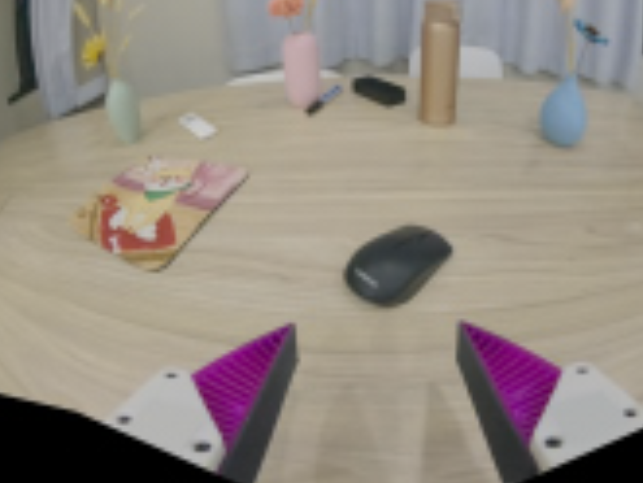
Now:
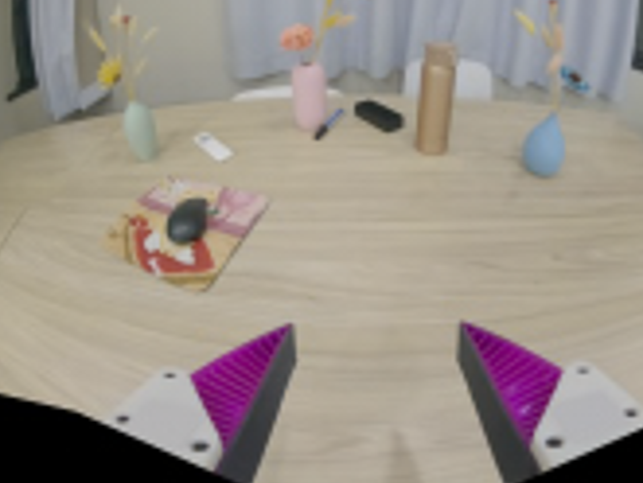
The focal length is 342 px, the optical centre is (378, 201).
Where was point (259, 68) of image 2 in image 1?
[257, 59]
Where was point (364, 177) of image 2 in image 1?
[359, 147]
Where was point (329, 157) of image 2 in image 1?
[321, 130]
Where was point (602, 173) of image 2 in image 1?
[626, 147]
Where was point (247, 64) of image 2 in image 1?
[245, 55]
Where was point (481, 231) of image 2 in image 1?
[498, 201]
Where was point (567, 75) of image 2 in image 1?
[583, 29]
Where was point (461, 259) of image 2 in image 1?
[476, 231]
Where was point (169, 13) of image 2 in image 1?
[166, 8]
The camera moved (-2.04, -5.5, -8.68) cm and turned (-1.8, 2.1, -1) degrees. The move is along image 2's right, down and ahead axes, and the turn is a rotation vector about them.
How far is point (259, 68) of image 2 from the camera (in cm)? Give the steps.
In image 1: (257, 59)
Lens distortion: too large to triangulate
Estimated depth ≈ 118.1 cm
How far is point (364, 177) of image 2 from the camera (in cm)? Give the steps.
In image 1: (359, 147)
Lens distortion: small
Corrected for the turn = (359, 147) rotated by (1.8, -2.1, 1) degrees = (347, 135)
Shift in y = 135 - 177 = -42 px
Pixels from centre = 135 - 201 = -66 px
Depth = (focal length · move down - pixels from centre · move ahead) / shift = (342 · (-5.5) - (-66) · (-8.68)) / (-42) = (-1881 - 572.88) / (-42) = -2453.88 / (-42) = 58.4 cm
